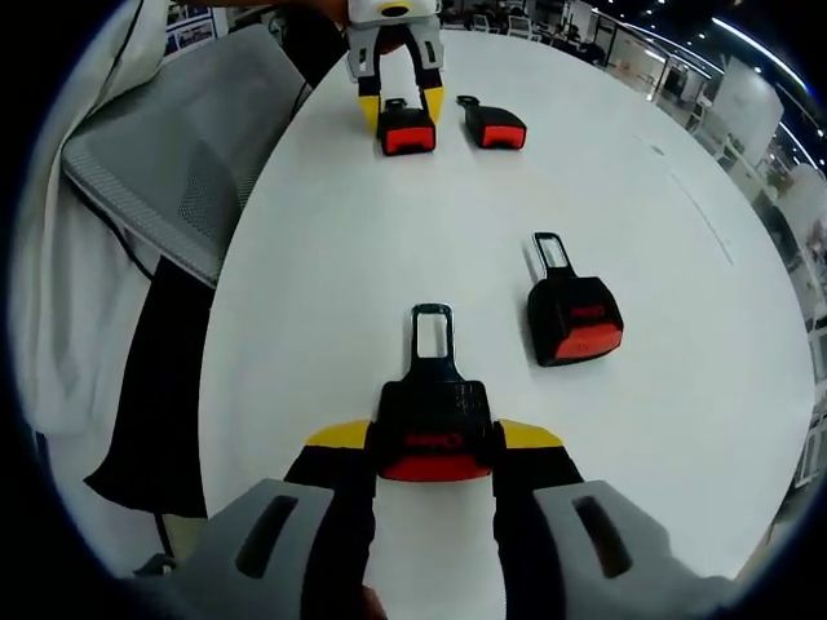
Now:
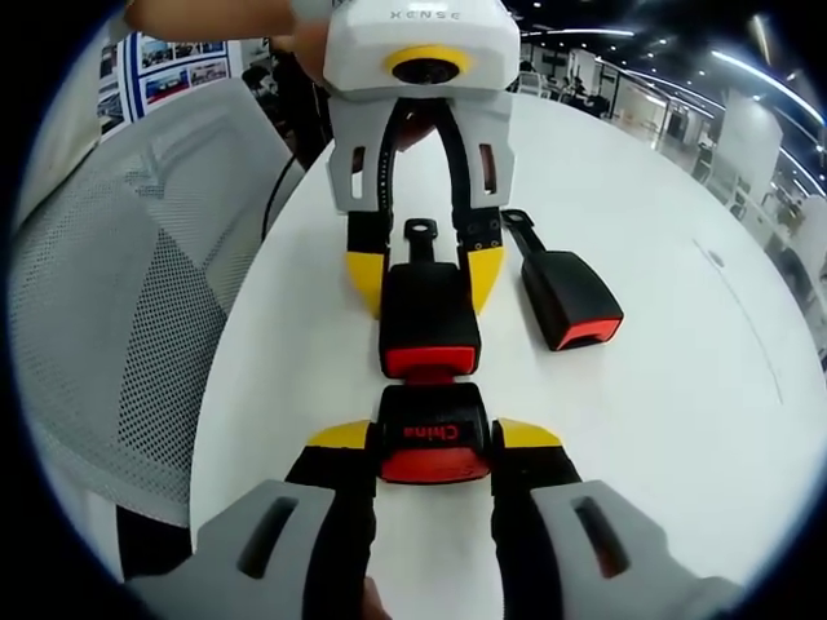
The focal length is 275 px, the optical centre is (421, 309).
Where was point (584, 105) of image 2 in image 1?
[577, 51]
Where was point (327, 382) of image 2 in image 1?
[339, 166]
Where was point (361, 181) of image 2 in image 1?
[365, 64]
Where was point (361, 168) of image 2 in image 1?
[364, 59]
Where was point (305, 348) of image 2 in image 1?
[325, 157]
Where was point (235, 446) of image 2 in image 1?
[275, 204]
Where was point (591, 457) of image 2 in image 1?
[506, 195]
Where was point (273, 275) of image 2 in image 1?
[299, 136]
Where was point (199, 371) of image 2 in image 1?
[245, 189]
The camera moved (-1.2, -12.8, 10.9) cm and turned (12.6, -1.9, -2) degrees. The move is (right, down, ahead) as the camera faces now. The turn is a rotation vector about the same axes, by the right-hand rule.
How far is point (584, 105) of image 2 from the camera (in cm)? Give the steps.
Match in image 1: (577, 51)
Lens distortion: too large to triangulate
Depth by eye: about 263.5 cm
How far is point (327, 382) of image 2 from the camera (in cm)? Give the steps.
Match in image 1: (339, 166)
Lens distortion: too large to triangulate
Depth by eye: about 14.6 cm
